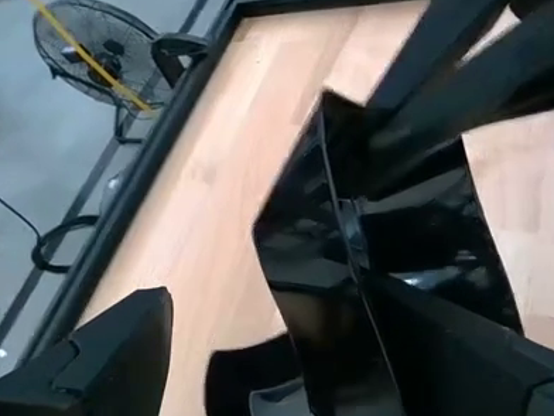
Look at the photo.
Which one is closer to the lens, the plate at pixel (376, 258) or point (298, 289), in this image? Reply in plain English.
Measured from the camera, the closer of the plate at pixel (376, 258) and point (298, 289) is point (298, 289).
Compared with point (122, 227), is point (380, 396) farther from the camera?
no
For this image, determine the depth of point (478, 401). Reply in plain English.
The depth of point (478, 401) is 2.7 in.
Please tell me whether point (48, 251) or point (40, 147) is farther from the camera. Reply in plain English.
Out of point (48, 251) and point (40, 147), the one further from the camera is point (40, 147).
